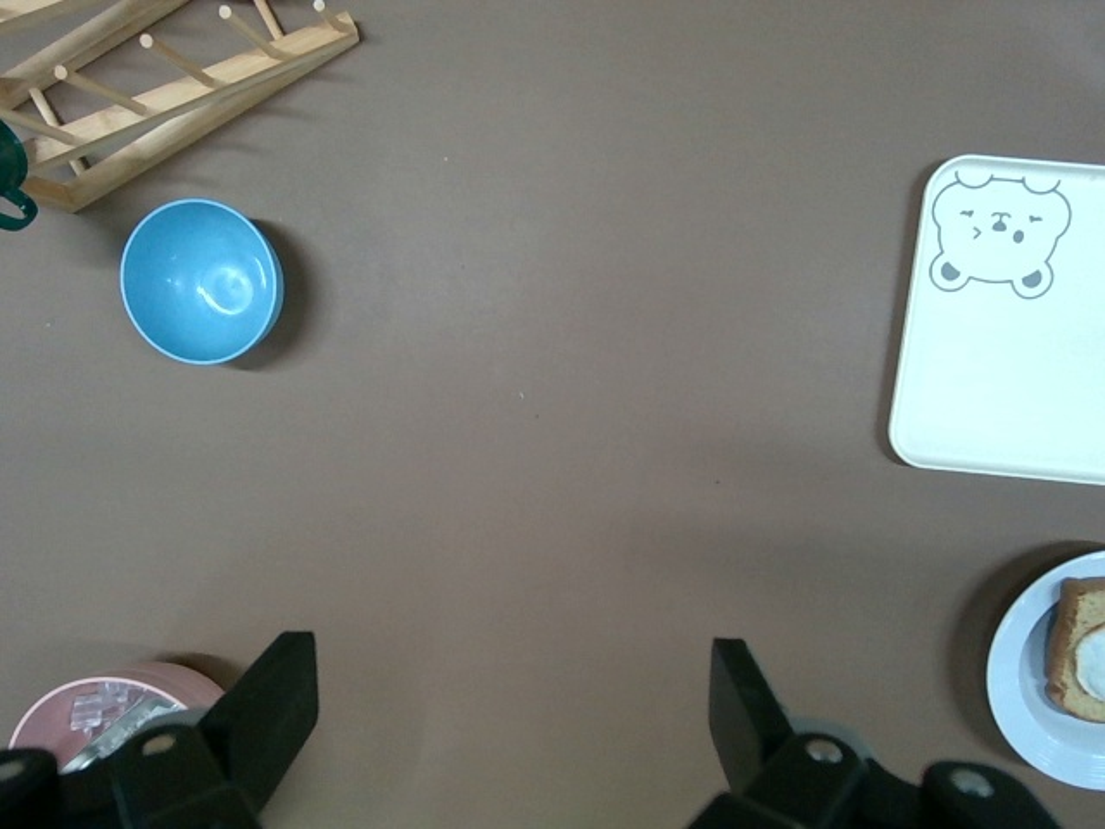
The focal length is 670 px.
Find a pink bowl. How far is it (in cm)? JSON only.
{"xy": [44, 726], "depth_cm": 59.0}
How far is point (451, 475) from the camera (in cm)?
61.3
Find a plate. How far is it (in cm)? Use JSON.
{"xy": [1060, 743], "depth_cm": 59.3}
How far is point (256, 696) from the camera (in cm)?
12.2
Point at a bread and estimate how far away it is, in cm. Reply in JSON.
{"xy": [1076, 648], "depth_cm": 54.9}
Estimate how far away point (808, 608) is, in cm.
61.3
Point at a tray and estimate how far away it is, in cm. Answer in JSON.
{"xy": [998, 389], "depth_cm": 58.2}
